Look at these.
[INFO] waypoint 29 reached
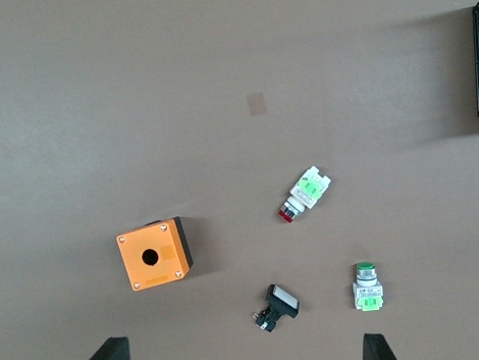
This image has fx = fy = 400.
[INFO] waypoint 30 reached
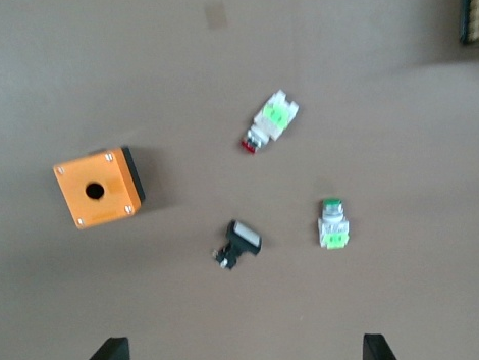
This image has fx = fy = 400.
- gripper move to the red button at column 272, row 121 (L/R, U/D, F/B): right 8 millimeters, then up 124 millimeters, then forward 337 millimeters
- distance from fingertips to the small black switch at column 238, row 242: 359 millimeters
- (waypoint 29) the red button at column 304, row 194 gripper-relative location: right 51 millimeters, then up 30 millimeters, then forward 383 millimeters
